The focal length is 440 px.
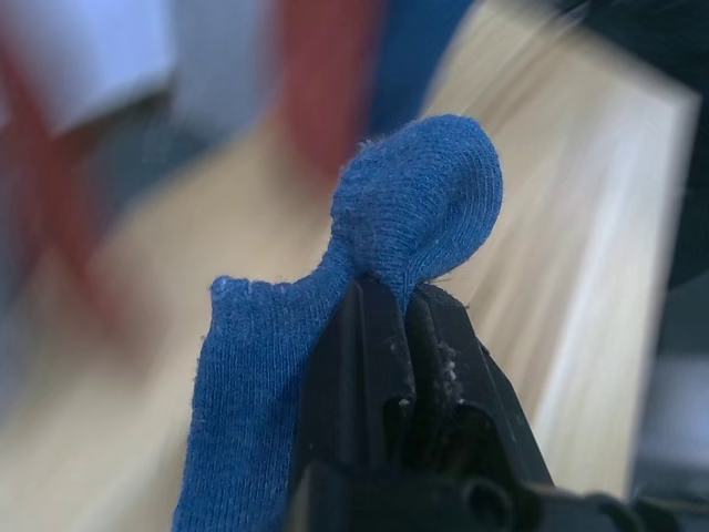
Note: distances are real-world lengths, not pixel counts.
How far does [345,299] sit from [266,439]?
3.1 centimetres

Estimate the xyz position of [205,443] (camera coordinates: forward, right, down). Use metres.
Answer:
(0.085, -0.029, 0.035)

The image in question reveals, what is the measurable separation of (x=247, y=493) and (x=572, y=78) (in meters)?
0.398

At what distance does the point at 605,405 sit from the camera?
20.0 cm

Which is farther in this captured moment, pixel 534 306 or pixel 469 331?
pixel 534 306

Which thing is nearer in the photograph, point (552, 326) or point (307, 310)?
point (307, 310)

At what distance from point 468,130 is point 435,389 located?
0.193 feet

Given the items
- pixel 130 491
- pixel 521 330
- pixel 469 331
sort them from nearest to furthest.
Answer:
pixel 469 331, pixel 130 491, pixel 521 330

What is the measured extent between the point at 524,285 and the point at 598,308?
0.040 meters

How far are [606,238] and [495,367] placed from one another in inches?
8.97

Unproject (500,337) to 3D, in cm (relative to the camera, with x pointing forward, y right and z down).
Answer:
(21.6, 7.3, 3.6)

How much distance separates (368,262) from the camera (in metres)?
0.094

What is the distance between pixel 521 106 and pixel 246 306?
311 mm

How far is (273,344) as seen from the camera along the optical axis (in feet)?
0.289

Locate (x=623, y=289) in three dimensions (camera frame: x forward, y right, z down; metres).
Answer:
(0.239, 0.148, 0.014)

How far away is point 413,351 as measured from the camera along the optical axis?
0.078 metres

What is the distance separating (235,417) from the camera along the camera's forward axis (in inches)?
3.39

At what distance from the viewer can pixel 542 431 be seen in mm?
191

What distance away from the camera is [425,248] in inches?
3.72

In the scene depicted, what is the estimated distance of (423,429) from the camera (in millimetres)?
65

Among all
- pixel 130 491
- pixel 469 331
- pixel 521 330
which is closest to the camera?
pixel 469 331

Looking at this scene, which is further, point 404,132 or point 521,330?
point 521,330

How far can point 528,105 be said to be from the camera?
1.092 ft
